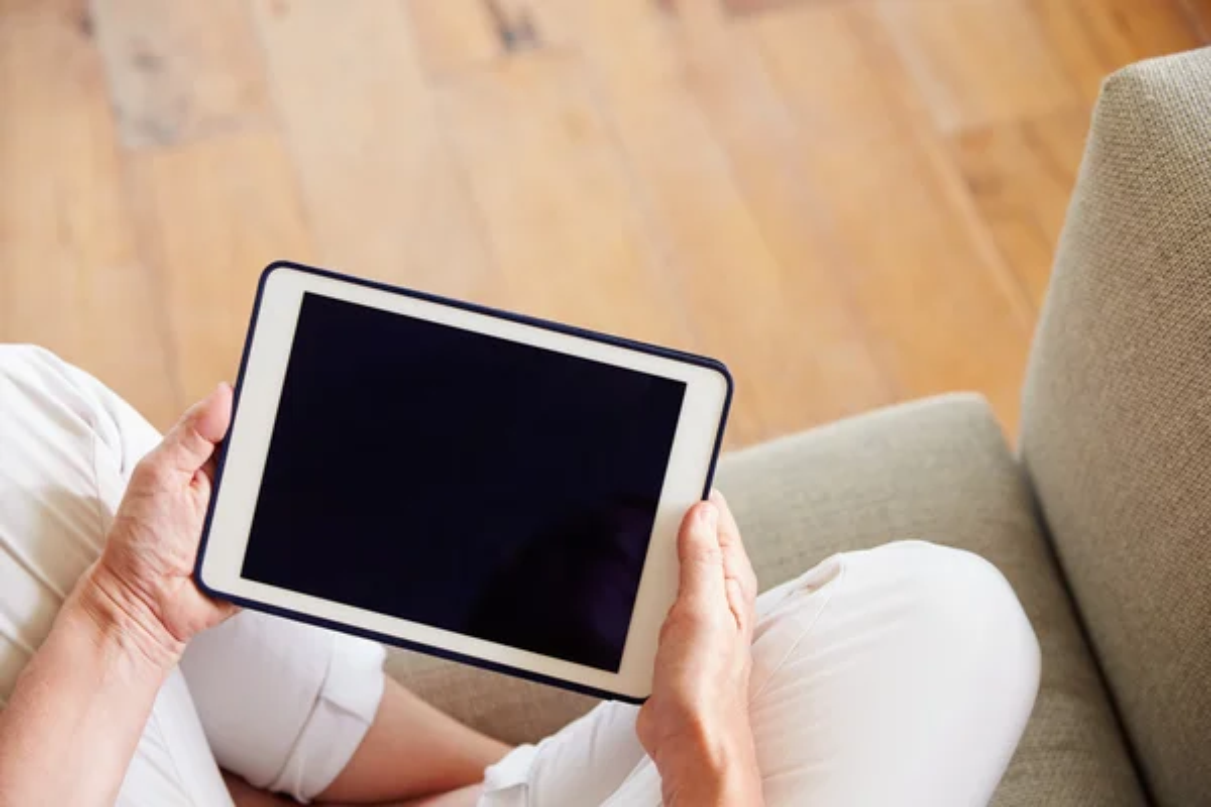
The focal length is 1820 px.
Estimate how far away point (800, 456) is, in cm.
115.6
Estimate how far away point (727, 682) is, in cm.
91.8
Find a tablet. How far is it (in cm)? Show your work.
Location: (459, 481)
Edges: (233, 428), (677, 529)
Apparent size = √((677 − 233)² + (529 − 428)²) = 455 px
True size ≈ 23.5 cm
Depth = focal length × true size ÷ apparent size = 1820 × 23.5 ÷ 455 = 94.0 cm
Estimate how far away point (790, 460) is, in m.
1.156
